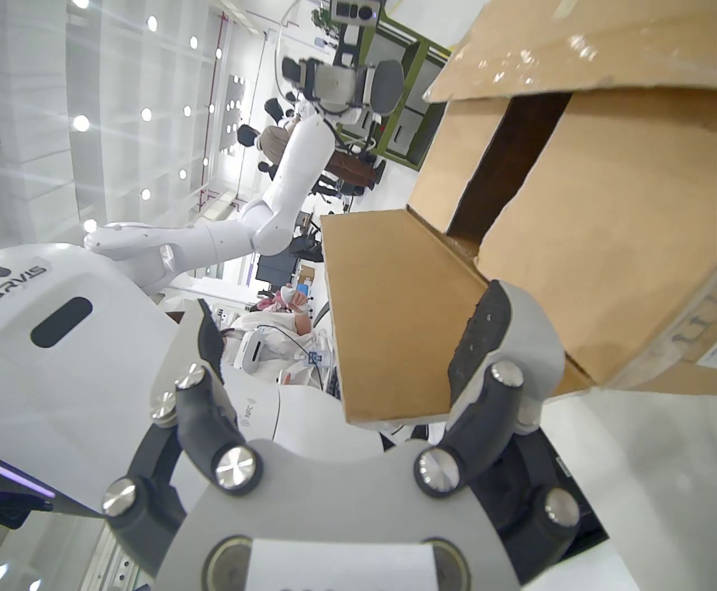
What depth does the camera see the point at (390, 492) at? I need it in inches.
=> 2.1 inches.
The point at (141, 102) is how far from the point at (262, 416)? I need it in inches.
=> 232.5 inches.
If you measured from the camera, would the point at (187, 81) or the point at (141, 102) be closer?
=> The point at (141, 102).
